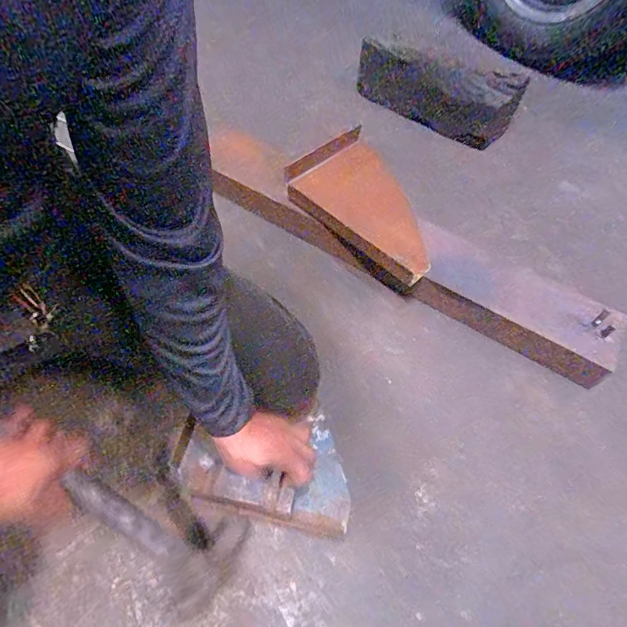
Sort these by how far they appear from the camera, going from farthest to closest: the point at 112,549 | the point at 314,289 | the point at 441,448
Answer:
the point at 314,289
the point at 441,448
the point at 112,549

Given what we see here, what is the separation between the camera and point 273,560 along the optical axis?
542mm

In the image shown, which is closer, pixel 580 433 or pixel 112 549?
pixel 112 549

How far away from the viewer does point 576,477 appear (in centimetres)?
62.1

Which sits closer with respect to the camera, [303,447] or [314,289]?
[303,447]

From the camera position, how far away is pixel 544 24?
124.9 centimetres

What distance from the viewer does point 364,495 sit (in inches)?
23.47

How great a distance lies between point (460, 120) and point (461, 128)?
2.0 cm

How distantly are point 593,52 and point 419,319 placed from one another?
936 mm

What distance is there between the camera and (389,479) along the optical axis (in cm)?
61.2

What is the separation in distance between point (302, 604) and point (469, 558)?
0.727 feet

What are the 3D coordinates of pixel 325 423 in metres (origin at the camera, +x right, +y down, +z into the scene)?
(0.017, 0.164, 0.644)

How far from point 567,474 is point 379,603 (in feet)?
1.042

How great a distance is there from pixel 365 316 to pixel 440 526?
1.131 ft

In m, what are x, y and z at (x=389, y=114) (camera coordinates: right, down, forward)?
(0.207, -0.540, 1.174)

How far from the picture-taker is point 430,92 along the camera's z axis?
43.98 inches

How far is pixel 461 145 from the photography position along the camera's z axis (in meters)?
1.081

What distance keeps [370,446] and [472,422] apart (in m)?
0.166

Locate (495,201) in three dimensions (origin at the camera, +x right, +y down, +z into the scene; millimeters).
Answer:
(427, -264, 1020)

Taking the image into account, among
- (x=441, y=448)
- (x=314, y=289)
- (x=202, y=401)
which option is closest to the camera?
(x=202, y=401)

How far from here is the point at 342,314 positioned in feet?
2.511

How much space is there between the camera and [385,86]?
1162mm

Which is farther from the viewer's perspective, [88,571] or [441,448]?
[441,448]
